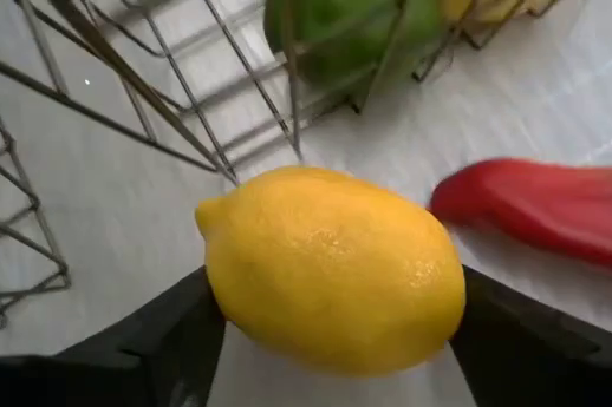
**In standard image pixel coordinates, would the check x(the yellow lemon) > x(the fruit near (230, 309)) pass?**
yes

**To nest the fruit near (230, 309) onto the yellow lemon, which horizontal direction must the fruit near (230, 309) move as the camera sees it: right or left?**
right

